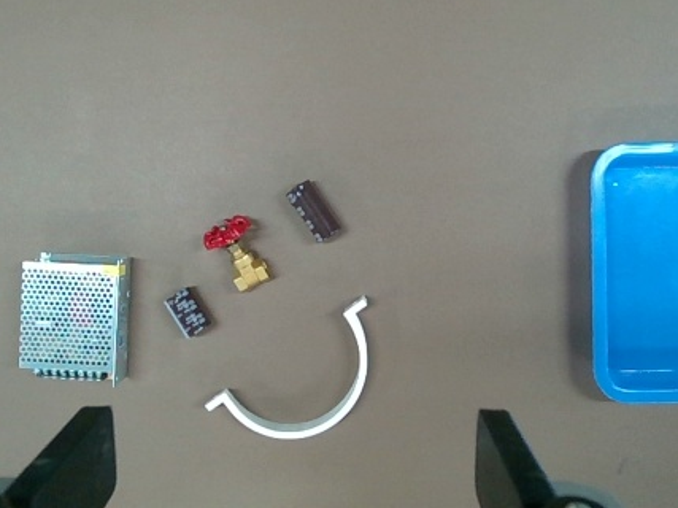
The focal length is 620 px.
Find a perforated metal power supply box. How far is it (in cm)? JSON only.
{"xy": [77, 294], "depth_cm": 61.9}
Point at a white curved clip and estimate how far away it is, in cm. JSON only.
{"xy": [262, 426], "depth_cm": 63.6}
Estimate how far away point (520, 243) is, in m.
0.649
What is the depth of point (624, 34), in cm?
64.6
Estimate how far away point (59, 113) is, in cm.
65.5
